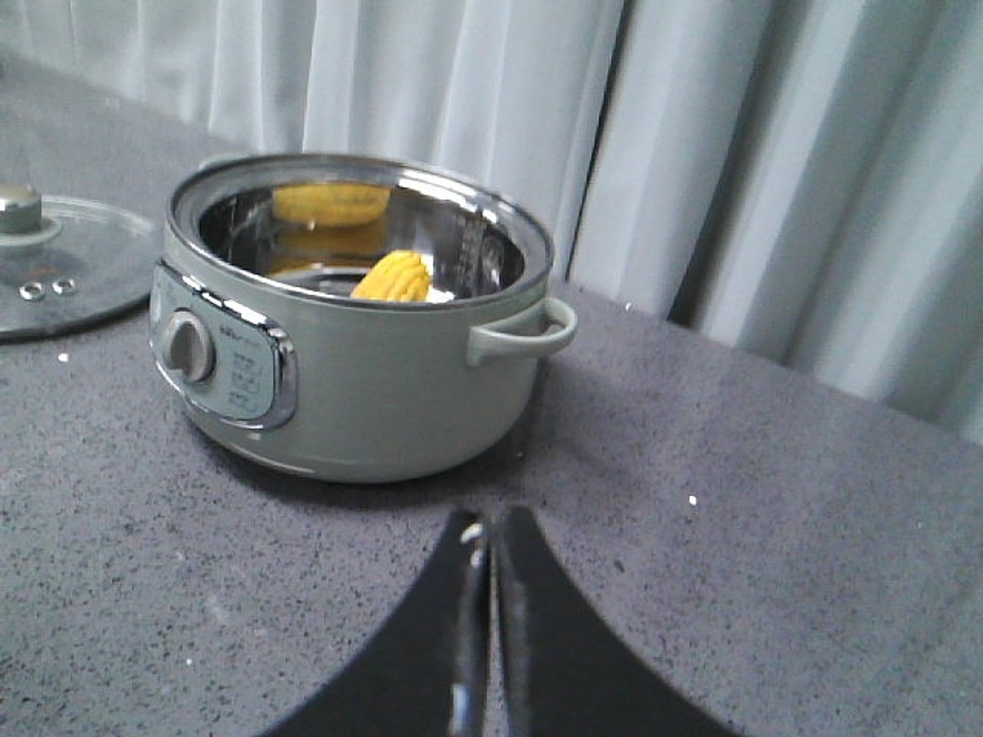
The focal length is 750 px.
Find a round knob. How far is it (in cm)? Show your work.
Location: (186, 341)
Edge pixels: (188, 310), (188, 381)
Span in pixels = 381 - 310 = 71 px
Real span ≈ 3.9 cm
Depth = focal length * real span / span in pixels = 750 * 3.9 / 71 = 41.2 cm
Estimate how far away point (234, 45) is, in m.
0.891
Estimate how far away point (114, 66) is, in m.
1.048
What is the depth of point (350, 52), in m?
0.816
